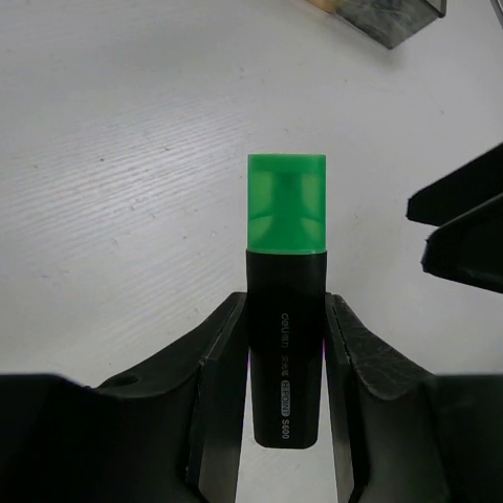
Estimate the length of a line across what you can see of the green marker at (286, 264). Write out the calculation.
Actual span ≈ 10.3 cm
Opposite edges: (286, 154), (286, 447)
Apparent span = 447 − 154 = 293 px
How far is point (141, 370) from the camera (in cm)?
8.0
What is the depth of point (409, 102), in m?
0.41
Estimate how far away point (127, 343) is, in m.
0.26
